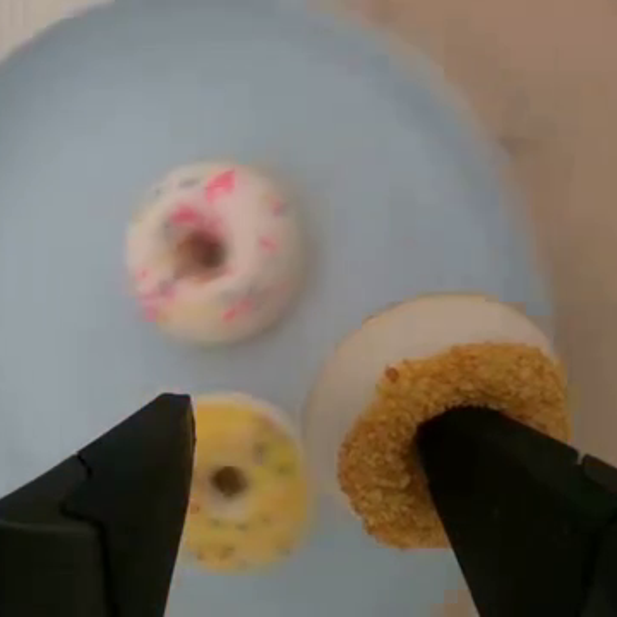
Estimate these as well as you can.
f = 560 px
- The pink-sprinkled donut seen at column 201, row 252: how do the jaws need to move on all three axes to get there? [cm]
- Left by 2.5 cm, up by 1.8 cm and forward by 5.0 cm.
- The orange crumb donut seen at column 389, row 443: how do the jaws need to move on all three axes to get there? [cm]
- Right by 1.4 cm, down by 0.0 cm and back by 1.2 cm.
